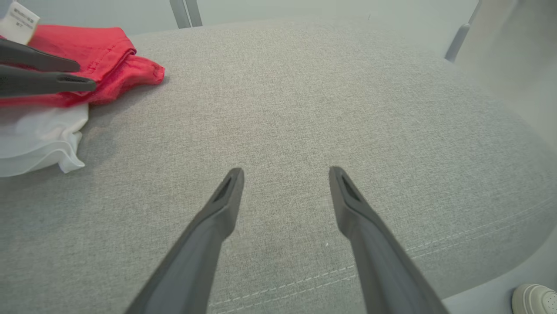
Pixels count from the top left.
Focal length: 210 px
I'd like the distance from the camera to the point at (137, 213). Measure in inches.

The point at (137, 213) sits about 6.6 in away.

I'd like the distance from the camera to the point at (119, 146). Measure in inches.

The point at (119, 146) sits about 7.8 in away.

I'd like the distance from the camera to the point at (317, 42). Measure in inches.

The point at (317, 42) sits about 13.3 in away.

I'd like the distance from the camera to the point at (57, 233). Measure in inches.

The point at (57, 233) sits about 6.2 in away.

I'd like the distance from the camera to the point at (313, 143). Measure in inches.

The point at (313, 143) sits about 8.1 in away.

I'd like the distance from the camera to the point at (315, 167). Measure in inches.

The point at (315, 167) sits about 7.6 in away.

